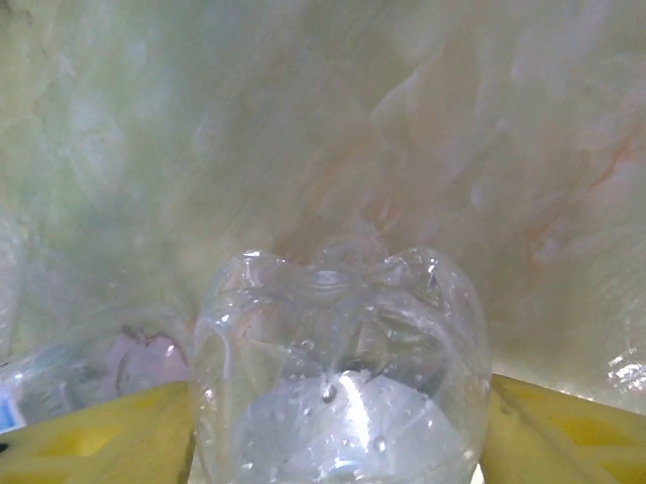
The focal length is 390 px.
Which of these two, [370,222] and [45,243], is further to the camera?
[45,243]

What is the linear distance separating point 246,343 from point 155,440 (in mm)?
28

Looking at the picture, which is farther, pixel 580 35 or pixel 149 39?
pixel 149 39

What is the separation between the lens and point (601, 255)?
0.284ft

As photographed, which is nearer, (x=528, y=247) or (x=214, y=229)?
(x=528, y=247)

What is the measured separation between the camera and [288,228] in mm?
117

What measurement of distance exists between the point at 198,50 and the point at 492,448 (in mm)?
126

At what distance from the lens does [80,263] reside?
0.530 feet

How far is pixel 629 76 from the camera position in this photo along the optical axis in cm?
7.7

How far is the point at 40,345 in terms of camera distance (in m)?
0.191

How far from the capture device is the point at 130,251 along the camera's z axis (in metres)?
0.147

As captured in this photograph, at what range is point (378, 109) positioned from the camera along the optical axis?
0.321ft

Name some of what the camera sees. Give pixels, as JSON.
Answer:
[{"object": "clear bottle", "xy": [338, 374]}]

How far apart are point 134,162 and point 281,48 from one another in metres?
0.067

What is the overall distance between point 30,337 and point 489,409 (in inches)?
8.35

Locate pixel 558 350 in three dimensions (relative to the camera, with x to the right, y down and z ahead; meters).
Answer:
(0.057, 0.026, 0.095)

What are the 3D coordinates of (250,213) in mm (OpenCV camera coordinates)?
(-23, -9, 121)

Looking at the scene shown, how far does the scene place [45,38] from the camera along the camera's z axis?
13.6cm
